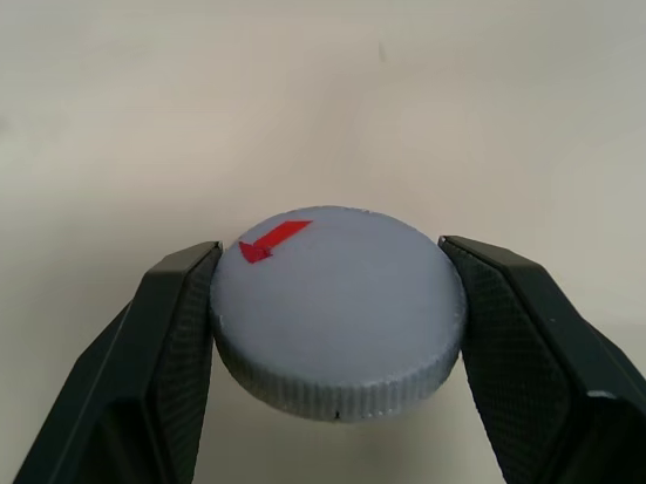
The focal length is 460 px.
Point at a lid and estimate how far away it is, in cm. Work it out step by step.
Pixel: (338, 312)
Edges: (212, 314), (466, 314)
Span in pixels = 466 - 212 = 254 px
Real span: about 4.4 cm
Depth = focal length * real span / span in pixels = 460 * 4.4 / 254 = 8.0 cm
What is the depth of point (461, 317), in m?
0.08
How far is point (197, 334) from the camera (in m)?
0.08
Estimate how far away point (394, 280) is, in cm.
8.3
